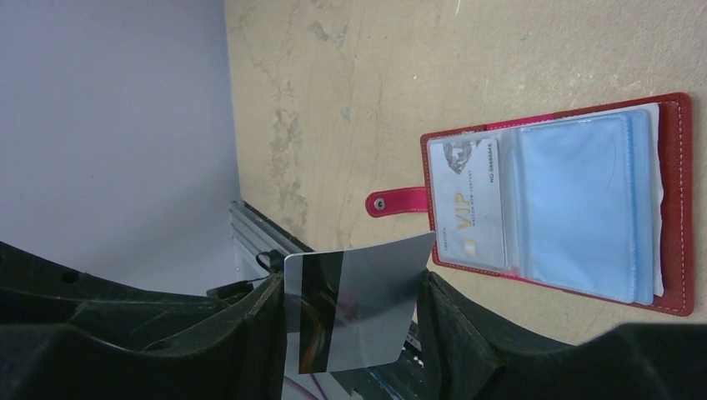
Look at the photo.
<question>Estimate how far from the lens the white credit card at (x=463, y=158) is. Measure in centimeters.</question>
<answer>24.6 cm</answer>
